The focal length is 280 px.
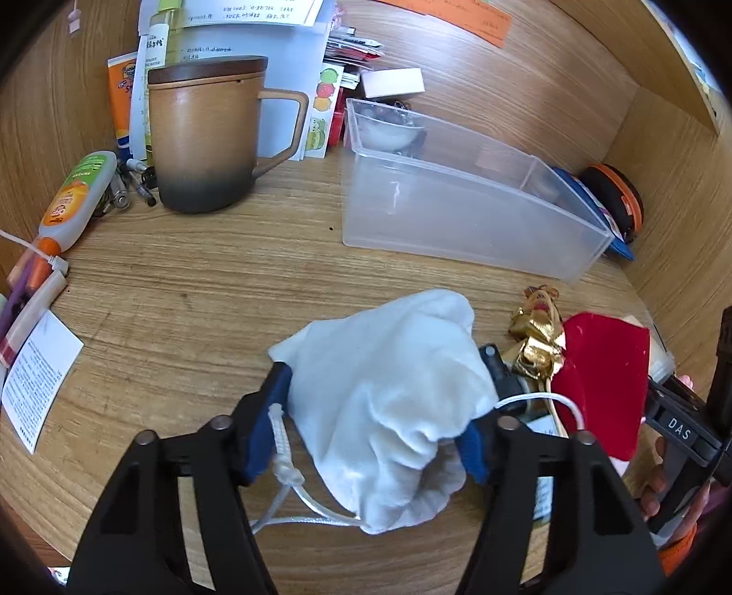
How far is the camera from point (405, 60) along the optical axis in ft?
0.921

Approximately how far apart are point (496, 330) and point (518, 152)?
0.248 m

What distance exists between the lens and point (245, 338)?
13.2 cm

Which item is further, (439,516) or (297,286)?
(297,286)

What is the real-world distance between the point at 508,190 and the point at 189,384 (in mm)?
214

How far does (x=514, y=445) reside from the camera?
0.208ft

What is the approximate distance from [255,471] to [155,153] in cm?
20.4

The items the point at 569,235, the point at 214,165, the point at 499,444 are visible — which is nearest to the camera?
the point at 499,444

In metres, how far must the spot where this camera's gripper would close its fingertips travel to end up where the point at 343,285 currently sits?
0.060

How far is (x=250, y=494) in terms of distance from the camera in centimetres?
8.6

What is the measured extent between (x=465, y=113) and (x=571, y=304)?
0.312m

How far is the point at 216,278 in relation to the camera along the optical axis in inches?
5.90

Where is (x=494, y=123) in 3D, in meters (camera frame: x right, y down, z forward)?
(0.204, -0.276, 0.353)

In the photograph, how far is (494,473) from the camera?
6.1 cm

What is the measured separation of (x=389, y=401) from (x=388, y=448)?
0.014 metres

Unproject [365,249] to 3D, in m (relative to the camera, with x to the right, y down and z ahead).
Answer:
(-0.001, -0.033, 0.198)

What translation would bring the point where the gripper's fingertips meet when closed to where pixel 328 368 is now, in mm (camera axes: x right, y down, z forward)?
(-14, -8, -26)

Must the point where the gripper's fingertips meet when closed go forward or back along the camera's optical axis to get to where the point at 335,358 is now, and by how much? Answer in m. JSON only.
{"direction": "back", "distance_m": 0.025}

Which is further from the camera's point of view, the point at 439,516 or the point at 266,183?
the point at 266,183

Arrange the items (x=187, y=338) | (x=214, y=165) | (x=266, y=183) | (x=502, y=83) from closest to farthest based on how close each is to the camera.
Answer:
1. (x=187, y=338)
2. (x=214, y=165)
3. (x=266, y=183)
4. (x=502, y=83)

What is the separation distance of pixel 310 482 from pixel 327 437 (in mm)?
30

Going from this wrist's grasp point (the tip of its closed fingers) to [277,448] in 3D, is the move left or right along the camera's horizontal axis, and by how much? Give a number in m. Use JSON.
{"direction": "left", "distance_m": 0.029}

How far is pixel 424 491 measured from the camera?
3.23 inches

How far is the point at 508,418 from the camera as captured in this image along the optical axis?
7.6cm

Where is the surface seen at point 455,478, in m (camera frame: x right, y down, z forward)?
(0.033, 0.068, 0.085)

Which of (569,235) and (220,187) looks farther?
(569,235)

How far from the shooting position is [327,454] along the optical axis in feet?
0.278
